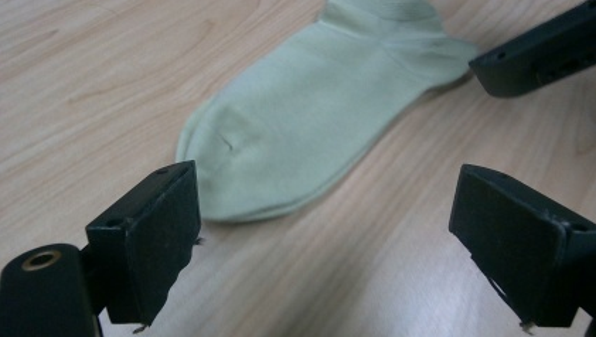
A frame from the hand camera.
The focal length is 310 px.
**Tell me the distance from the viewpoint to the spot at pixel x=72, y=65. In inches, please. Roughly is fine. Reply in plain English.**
The camera is 7 inches from the spot at pixel x=72, y=65.

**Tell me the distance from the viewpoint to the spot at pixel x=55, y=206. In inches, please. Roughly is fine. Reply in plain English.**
The camera is 5 inches from the spot at pixel x=55, y=206.

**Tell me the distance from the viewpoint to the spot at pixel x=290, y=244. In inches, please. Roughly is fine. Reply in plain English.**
The camera is 5 inches from the spot at pixel x=290, y=244.

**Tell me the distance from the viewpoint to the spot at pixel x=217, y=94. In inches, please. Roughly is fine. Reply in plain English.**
The camera is 6 inches from the spot at pixel x=217, y=94.

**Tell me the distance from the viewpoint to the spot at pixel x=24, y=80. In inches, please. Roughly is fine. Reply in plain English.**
The camera is 7 inches from the spot at pixel x=24, y=80.

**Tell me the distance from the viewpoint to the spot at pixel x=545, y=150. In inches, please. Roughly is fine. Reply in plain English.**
The camera is 7 inches from the spot at pixel x=545, y=150.

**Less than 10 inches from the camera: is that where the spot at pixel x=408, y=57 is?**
Yes

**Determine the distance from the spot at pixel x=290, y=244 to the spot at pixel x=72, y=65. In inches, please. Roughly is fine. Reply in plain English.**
They're about 6 inches apart.

